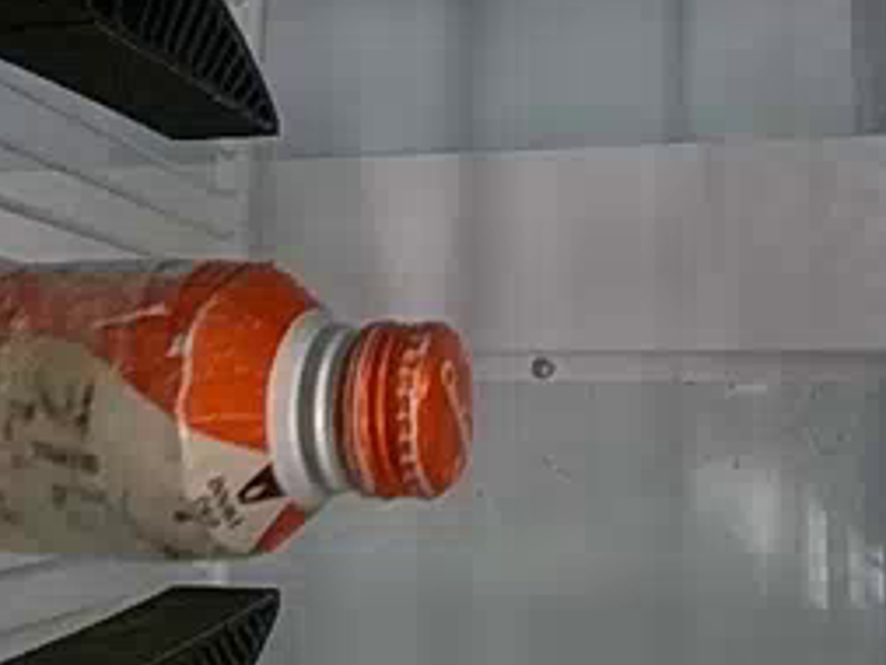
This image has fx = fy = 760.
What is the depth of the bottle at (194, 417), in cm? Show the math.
Real size ≈ 5.9 cm
Opposite edges: (194, 260), (194, 558)
Size in the image = 558 − 260 = 298 px
Distance = focal length × real size ÷ size in the image = 760 × 5.9 ÷ 298 = 15.0 cm
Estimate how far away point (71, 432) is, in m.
0.139
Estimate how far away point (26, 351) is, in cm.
14.4
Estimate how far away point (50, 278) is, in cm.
15.7
